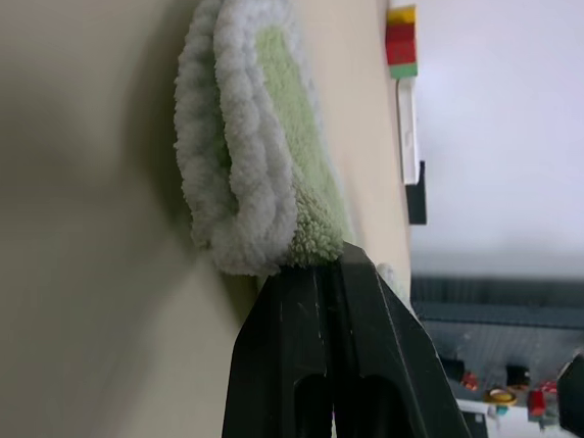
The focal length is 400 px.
Answer this for the image: the spot at pixel column 271, row 147 closer to the camera than the spot at pixel column 396, row 134? (Y/N)
Y.
What is the true 3D distance from the spot at pixel column 396, row 134 to the spot at pixel column 290, row 204 in centimetres?
The real-world distance between the spot at pixel column 396, row 134 and the spot at pixel column 290, row 204 is approximately 64 cm.
How far away from the viewer does the spot at pixel column 259, row 142 sit in centimetres?
The distance from the camera to the spot at pixel column 259, row 142 is 7 cm.
how far away is the spot at pixel column 186, row 186 from the camera in this shot
Report lengths in centimetres.
The distance between the lens and the spot at pixel column 186, row 186 is 8 cm.
I'd like the distance from the camera to the spot at pixel column 277, row 168. Report lengths in centimetres.
From the lens, the spot at pixel column 277, row 168 is about 7 cm away.
